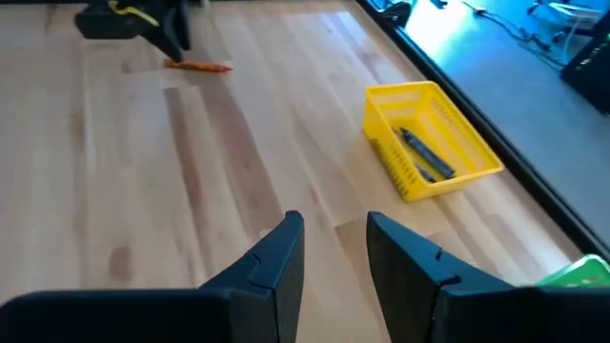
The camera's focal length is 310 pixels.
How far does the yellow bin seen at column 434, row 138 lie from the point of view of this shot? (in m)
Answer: About 0.422 m from the camera.
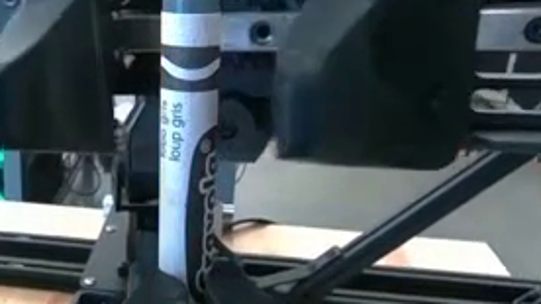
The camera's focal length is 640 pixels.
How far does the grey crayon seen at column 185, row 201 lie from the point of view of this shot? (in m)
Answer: About 0.093 m from the camera.
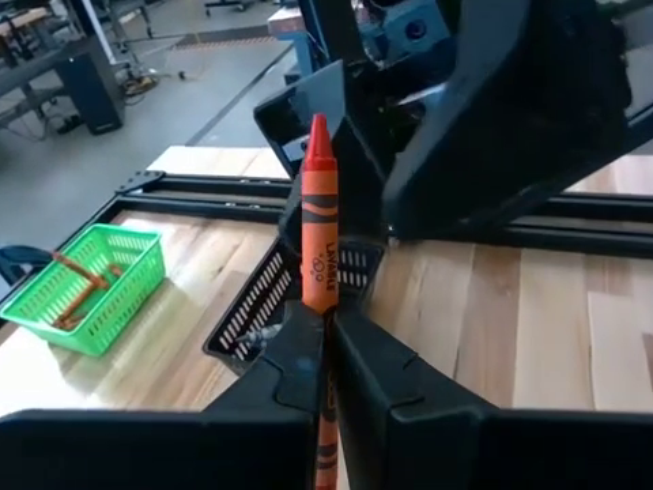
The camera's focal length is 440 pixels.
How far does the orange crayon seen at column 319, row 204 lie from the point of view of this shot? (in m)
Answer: About 0.098 m from the camera.
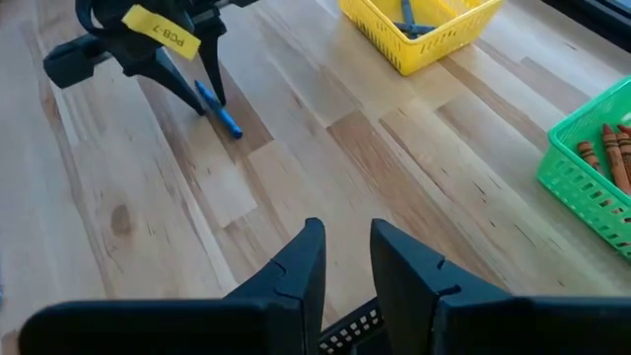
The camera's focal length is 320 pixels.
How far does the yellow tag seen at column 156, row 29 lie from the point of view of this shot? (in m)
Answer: About 0.211 m from the camera.
